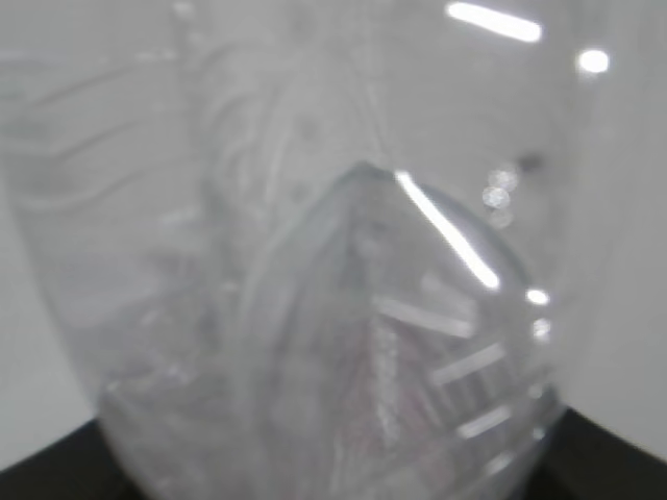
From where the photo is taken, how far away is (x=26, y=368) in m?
0.18

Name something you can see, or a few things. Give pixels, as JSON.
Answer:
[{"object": "water bottle", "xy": [344, 313]}]

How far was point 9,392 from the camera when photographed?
0.590 ft

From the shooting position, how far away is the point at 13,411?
178 millimetres

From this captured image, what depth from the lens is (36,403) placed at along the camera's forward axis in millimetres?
177
